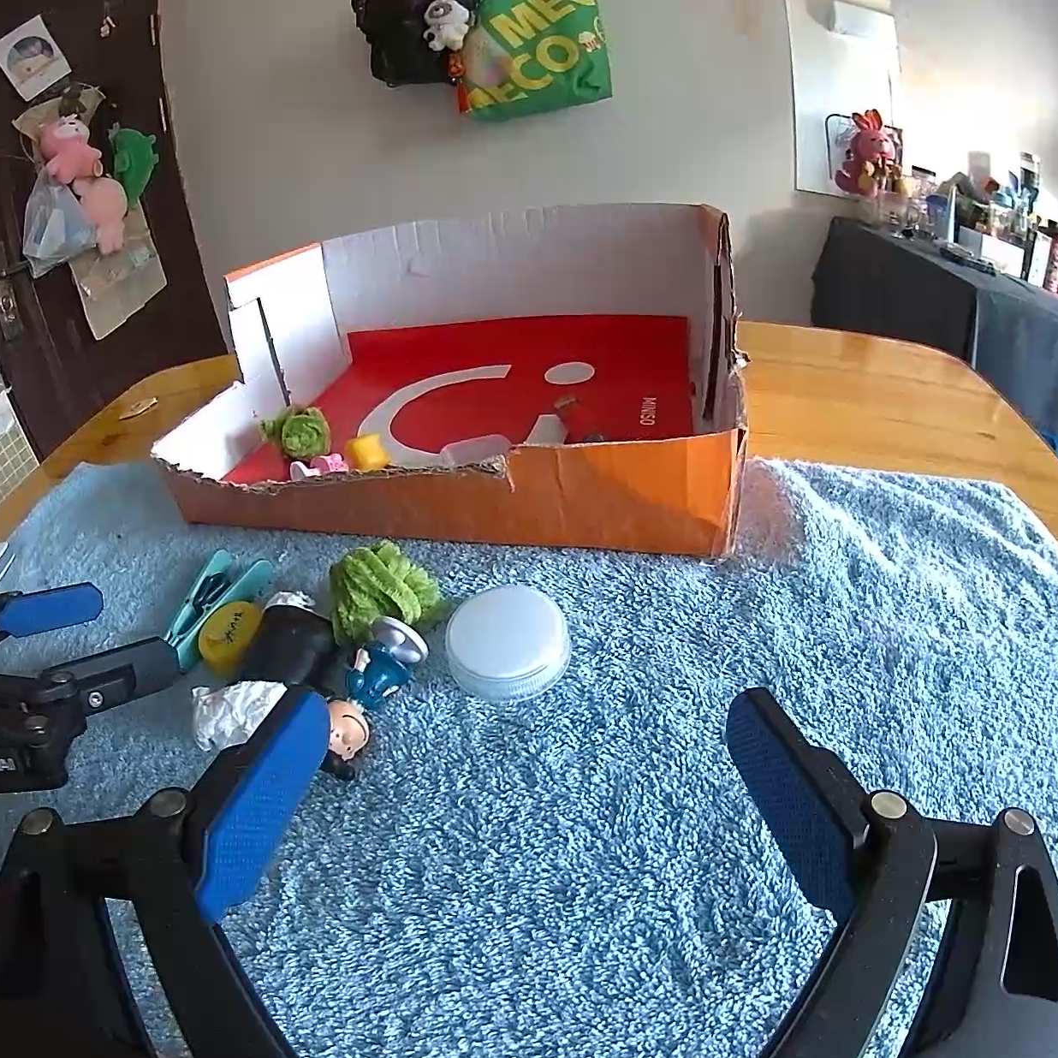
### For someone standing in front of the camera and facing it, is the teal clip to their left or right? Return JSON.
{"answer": "right"}

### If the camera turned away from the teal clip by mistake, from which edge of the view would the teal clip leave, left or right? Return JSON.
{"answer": "left"}

